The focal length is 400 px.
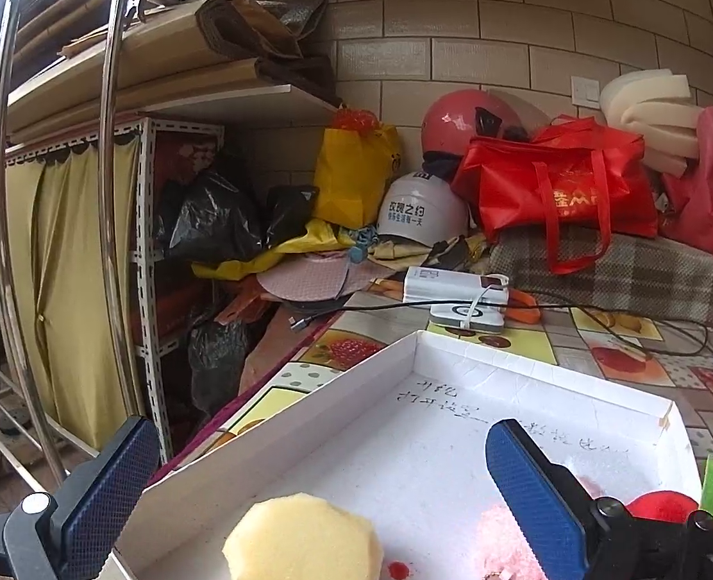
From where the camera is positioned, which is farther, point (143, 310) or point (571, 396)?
point (143, 310)

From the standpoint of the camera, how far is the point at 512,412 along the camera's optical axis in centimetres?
29.6

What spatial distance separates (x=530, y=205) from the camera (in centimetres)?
64.8

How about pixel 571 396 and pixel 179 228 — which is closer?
pixel 571 396

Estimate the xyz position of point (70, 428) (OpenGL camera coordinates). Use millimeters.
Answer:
(-981, -469, -1039)

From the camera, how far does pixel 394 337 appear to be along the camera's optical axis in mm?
434

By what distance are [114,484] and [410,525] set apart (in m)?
0.161

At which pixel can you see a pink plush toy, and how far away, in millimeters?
(504, 543), 158 millimeters

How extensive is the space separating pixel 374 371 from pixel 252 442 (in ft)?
0.412

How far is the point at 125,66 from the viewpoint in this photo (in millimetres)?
586

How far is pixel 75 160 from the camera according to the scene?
0.839m

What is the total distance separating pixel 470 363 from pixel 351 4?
1.123 metres

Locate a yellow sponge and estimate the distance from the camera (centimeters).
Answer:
(303, 562), 12.8 centimeters

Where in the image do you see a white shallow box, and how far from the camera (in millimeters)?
(411, 357), 347 millimeters

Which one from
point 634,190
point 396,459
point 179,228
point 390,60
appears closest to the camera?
point 396,459

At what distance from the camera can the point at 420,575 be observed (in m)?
0.150

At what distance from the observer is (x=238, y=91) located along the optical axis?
0.656 m

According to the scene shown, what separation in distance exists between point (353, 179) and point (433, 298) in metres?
0.412

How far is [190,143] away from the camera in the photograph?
3.048 feet

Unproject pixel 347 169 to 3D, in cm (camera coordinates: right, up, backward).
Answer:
(-1.6, 25.7, -82.1)
